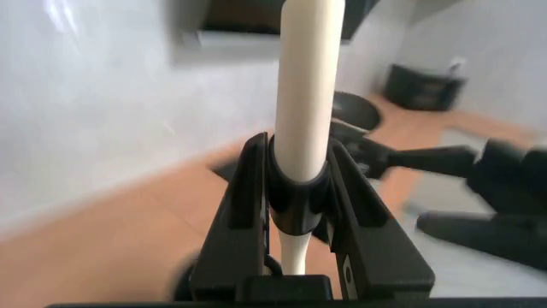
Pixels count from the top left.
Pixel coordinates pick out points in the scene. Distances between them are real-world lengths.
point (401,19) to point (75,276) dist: 70.3 inches
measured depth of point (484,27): 56.0 inches
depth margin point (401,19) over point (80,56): 38.3 inches
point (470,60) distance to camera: 59.4 inches
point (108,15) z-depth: 22.3 inches
